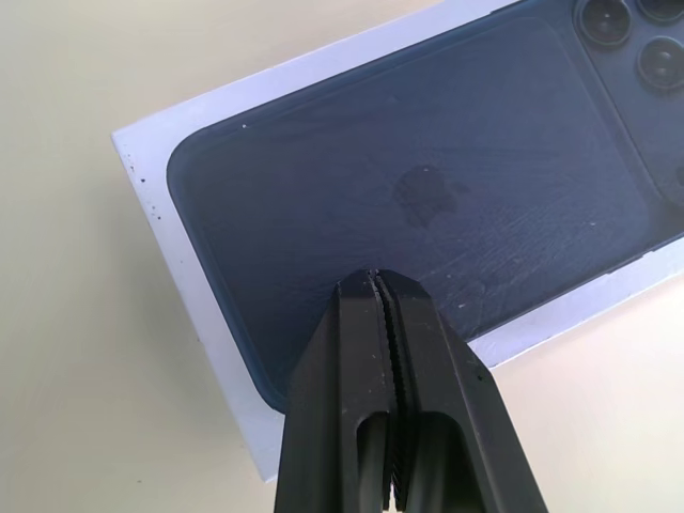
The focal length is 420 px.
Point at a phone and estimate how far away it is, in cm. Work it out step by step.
Pixel: (497, 162)
Endpoints: (406, 49), (513, 317)
Span in the image = sqrt((513 - 406)^2 + (317 - 49)^2) = 289 px
Real span ≈ 7.1 cm
Depth = focal length * real span / span in the image = 420 * 7.1 / 289 = 10.3 cm
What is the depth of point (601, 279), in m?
0.106
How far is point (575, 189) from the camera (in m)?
0.106
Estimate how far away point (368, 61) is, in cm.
10.4
